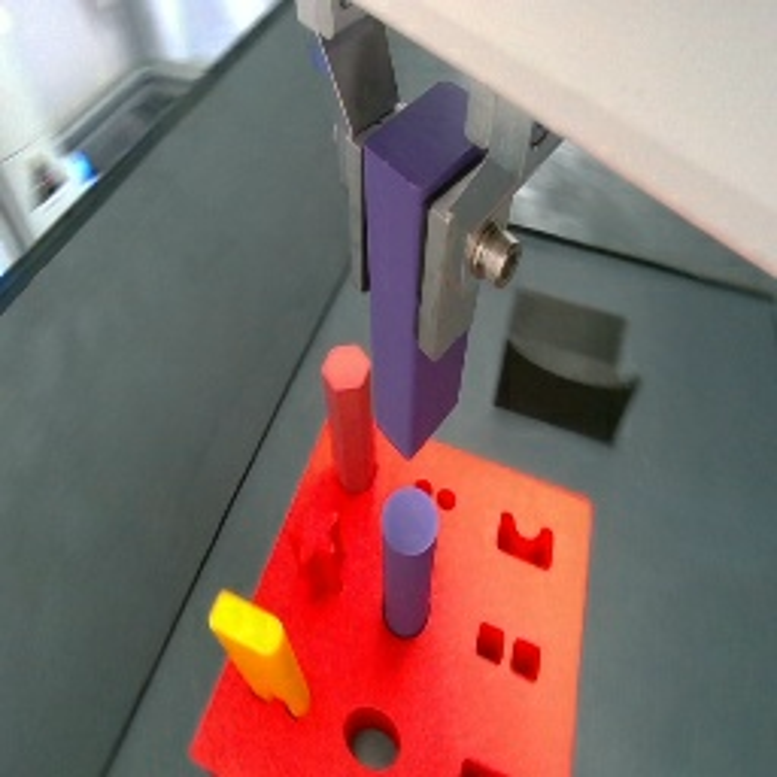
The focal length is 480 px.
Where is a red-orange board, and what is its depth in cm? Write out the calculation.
Position in the image: (490, 687)
Opposite edges: (258, 601), (582, 626)
Size in the image = √((582 - 258)² + (626 - 601)²) = 325 px
Physical size ≈ 23.4 cm
Distance = focal length · physical size / size in the image = 480 · 23.4 / 325 = 34.6 cm
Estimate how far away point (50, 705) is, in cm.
32.2
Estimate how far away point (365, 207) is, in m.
0.136
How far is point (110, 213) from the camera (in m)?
0.404
